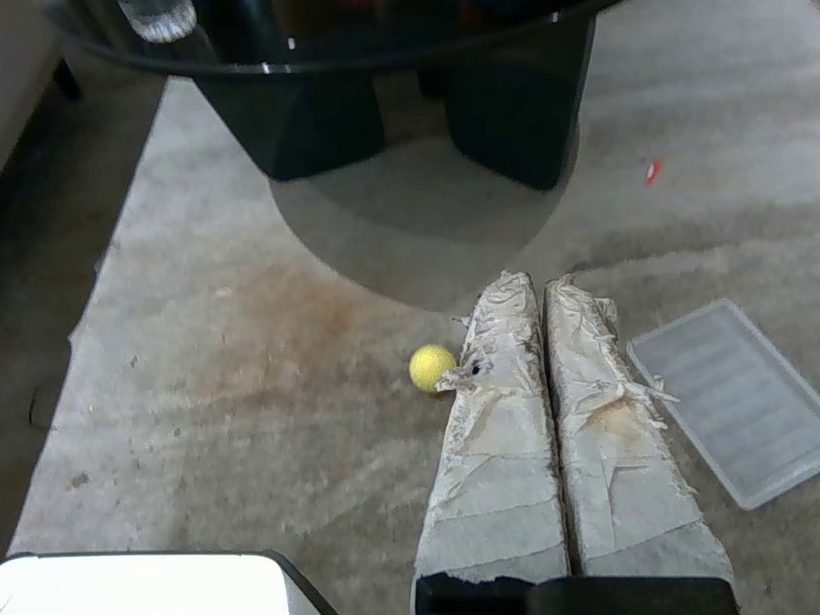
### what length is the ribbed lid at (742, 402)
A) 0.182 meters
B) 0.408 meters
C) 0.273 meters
C

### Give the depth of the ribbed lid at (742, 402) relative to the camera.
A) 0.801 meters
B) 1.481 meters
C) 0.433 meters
A

